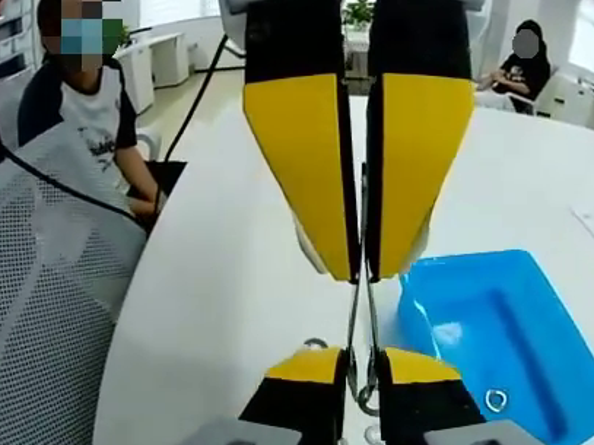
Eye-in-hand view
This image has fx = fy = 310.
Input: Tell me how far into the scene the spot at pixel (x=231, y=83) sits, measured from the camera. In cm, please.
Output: about 361.0 cm
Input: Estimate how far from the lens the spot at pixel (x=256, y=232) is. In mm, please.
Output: about 322 mm
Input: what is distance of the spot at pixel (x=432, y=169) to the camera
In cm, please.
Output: about 6.1 cm
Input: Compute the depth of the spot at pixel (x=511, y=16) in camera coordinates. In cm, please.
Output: about 275.9 cm
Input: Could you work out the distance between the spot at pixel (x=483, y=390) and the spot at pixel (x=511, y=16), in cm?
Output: about 474.9 cm
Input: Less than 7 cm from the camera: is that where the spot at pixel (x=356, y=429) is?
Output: nope
